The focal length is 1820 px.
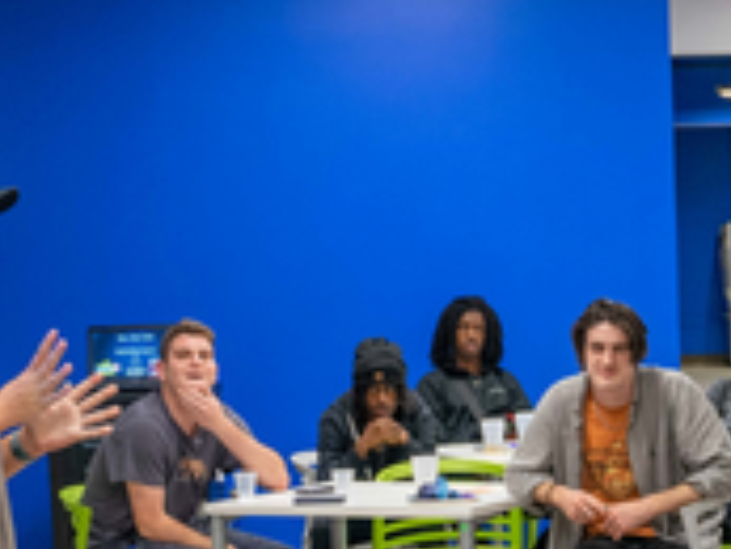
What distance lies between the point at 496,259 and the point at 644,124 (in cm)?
90

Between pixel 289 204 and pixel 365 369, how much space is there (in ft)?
5.82

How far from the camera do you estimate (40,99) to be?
323 inches

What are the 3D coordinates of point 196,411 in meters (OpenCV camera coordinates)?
(-0.51, 0.43, 5.76)

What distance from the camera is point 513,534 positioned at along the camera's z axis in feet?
20.4

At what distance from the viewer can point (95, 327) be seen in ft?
26.3

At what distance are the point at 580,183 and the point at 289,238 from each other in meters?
1.32

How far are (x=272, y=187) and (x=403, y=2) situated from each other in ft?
3.31

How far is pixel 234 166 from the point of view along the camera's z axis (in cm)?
821

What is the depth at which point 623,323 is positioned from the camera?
5.22 m

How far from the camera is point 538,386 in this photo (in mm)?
8214

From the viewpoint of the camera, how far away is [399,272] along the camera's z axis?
323 inches

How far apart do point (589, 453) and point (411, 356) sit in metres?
2.94

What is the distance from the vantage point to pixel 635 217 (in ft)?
26.9

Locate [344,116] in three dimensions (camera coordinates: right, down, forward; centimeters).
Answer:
(-8, -69, 820)

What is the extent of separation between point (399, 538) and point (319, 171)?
247 centimetres

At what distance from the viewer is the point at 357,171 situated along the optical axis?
26.9ft

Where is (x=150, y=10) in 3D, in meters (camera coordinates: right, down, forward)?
(-0.91, -1.13, 8.23)
